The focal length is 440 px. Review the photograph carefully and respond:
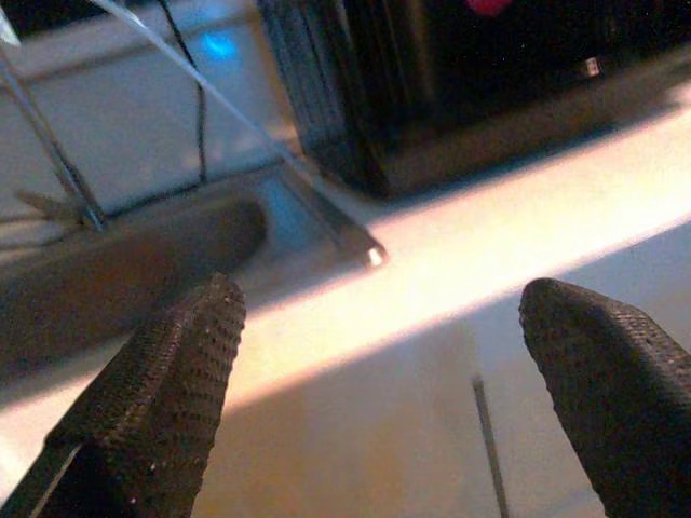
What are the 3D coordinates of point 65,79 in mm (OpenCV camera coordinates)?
(-331, -219, 510)

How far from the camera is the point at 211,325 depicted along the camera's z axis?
82mm

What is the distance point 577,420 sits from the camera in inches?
3.23

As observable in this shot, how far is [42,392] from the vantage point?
0.206 m

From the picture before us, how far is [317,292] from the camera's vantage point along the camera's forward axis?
0.227 metres

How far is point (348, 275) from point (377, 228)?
5.4 cm

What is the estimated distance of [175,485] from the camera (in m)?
0.069

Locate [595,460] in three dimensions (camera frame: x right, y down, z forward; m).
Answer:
(0.043, 0.034, 0.076)

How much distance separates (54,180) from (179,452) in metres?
0.615

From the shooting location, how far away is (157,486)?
64mm

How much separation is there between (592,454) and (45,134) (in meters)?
0.647

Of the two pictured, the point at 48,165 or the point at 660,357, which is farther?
the point at 48,165

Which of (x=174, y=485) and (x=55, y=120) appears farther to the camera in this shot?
(x=55, y=120)

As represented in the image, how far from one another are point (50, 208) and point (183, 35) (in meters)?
0.277

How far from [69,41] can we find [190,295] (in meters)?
0.554

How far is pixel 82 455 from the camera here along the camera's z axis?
5.5 centimetres

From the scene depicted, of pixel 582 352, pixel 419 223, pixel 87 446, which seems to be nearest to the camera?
pixel 87 446

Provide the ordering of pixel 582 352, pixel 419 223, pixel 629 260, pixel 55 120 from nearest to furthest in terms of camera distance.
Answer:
pixel 582 352 → pixel 629 260 → pixel 419 223 → pixel 55 120

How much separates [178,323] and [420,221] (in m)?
0.213

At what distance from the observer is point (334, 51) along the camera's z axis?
0.305 metres

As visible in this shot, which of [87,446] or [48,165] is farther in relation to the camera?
[48,165]

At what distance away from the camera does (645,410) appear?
0.212 feet

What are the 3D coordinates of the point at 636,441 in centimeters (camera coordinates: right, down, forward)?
(4.4, 2.7, 6.6)
